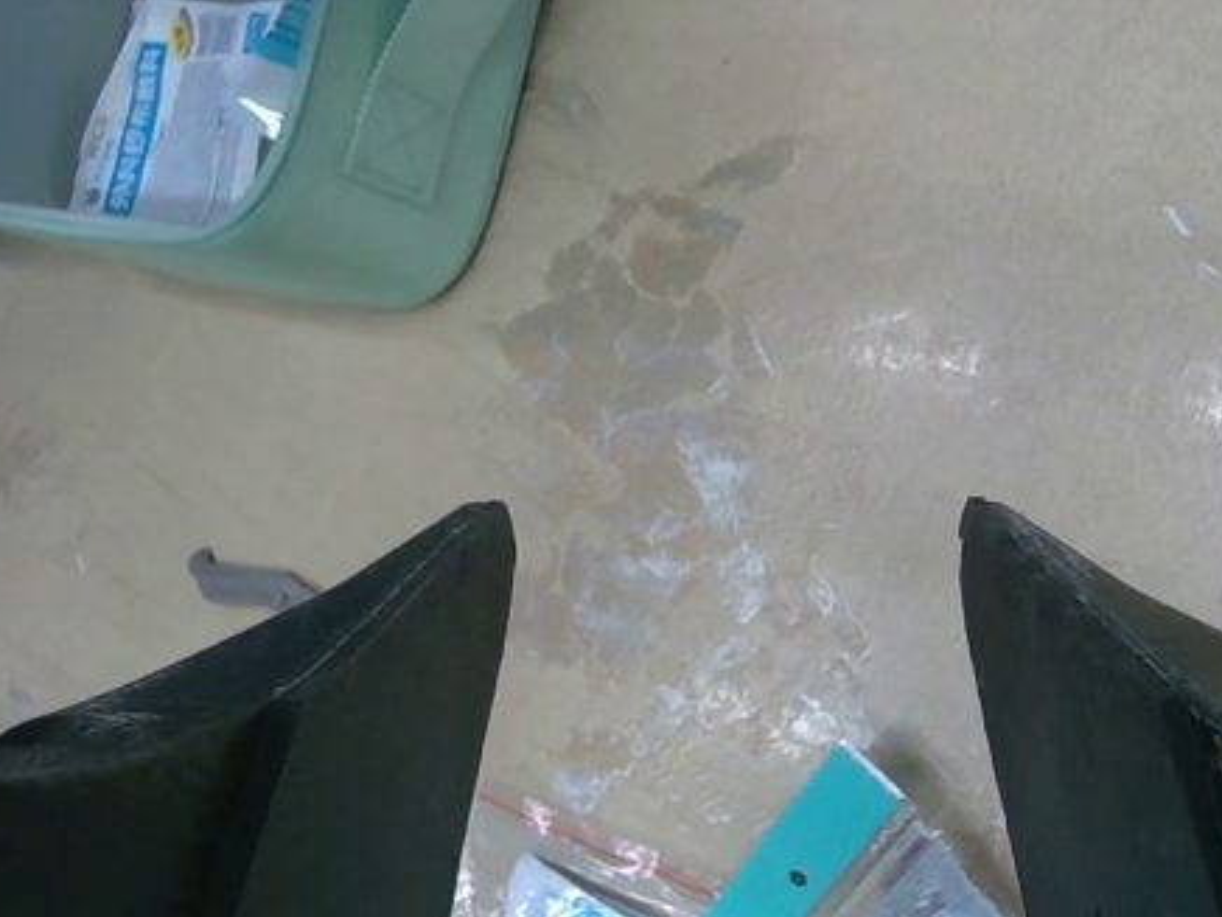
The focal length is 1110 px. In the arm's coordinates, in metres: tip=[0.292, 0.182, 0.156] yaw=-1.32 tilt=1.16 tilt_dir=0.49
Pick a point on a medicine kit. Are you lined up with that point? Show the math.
Medicine kit: pixel (385, 96)
Where the gripper would land if it went straight down: (1015, 579)
Offset right in the image ≈ -0.151 m
Offset up in the image ≈ 0.135 m
Image right, in the arm's axes = (cos(yaw), sin(yaw)) = (cos(-1.32), sin(-1.32)) = (0.248, -0.969)
Image up, in the arm's axes = (-sin(yaw), cos(yaw)) = (0.969, 0.248)
Move = offset right × image right + offset up × image up = -0.151 × (0.248, -0.969) + 0.135 × (0.969, 0.248) = (0.093, 0.180) m
Target = tip + move = (0.292, 0.182) + (0.093, 0.180) = (0.385, 0.362) m
Distance to move = √(0.093² + 0.180²) = 0.203 m
Lined up (within 0.02 m)? 0.203 ≥ 0.02, so no
